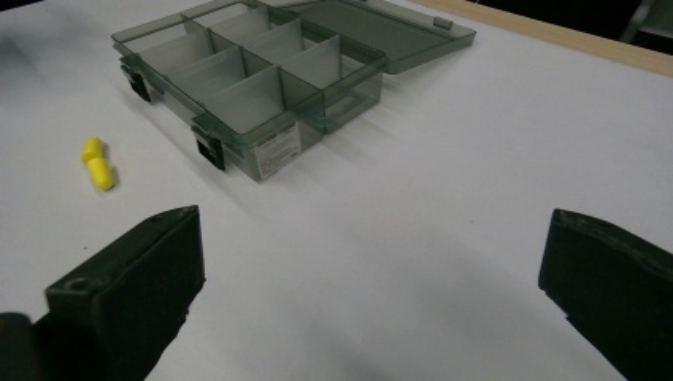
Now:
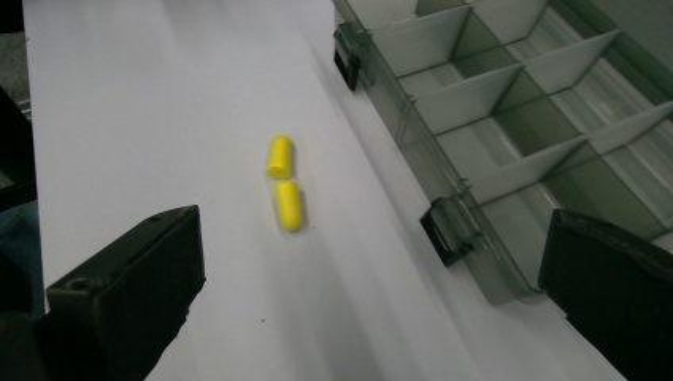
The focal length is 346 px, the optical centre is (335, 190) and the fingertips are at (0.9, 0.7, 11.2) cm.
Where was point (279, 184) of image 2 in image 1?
[89, 162]
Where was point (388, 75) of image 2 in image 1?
[159, 78]
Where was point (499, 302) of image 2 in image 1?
[259, 177]
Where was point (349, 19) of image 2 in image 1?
[127, 54]
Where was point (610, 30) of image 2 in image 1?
[293, 19]
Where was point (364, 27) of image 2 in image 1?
[134, 53]
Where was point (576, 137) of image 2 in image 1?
[270, 66]
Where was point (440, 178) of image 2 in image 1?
[190, 112]
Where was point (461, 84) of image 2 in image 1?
[200, 63]
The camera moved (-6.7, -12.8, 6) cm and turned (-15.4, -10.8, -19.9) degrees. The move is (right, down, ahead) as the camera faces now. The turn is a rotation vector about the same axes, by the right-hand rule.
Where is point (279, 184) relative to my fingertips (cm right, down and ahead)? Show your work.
In image 1: (89, 162)
Lens distortion: small
With the camera's turn undone = (89, 162) rotated by (15.4, 10.8, 19.9) degrees = (198, 2)
Parallax in y = 2 − 184 = -182 px
Pixels from centre = 2 − 190 = -188 px
Depth = (focal length × move down − pixels from centre × move ahead) ÷ parallax = (346 × (-12.8) − (-188) × 6) ÷ (-182) = (-4428.8 − (-1128)) ÷ (-182) = -3300.8 ÷ (-182) = 18.1 cm
Right of the camera = (x − centre x) × depth ÷ focal length = (279 − 335) × 18.1 ÷ 346 = -2.9 cm
Down from the camera = (y − centre y) × depth ÷ focal length = (184 − 190) × 18.1 ÷ 346 = -0.3 cm
Offset = (right, down, depth) − fingertips = (-2.9, -0.3, 18.1) − (0.9, 0.7, 11.2) = (-3.8, -1.0, 6.9) cm
If I closed now, would that point be between the fingertips? no
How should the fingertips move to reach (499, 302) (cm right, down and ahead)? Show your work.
In image 1: (259, 177)
Lens distortion: small
With the camera's turn undone = (259, 177) rotated by (15.4, 10.8, 19.9) degrees = (348, 68)
Parallax in y = 68 − 302 = -234 px
Pixels from centre = 68 − 190 = -122 px
Depth = (focal length × move down − pixels from centre × move ahead) ÷ parallax = (346 × (-12.8) − (-122) × 6) ÷ (-234) = (-4428.8 − (-732)) ÷ (-234) = -3696.8 ÷ (-234) = 15.8 cm
Right of the camera = (x − centre x) × depth ÷ focal length = (499 − 335) × 15.8 ÷ 346 = 7.5 cm
Down from the camera = (y − centre y) × depth ÷ focal length = (302 − 190) × 15.8 ÷ 346 = 5.1 cm
Offset = (right, down, depth) − fingertips = (7.5, 5.1, 15.8) − (0.9, 0.7, 11.2) = (6.6, 4.4, 4.6) cm
If I closed now, would that point be between the fingertips? no
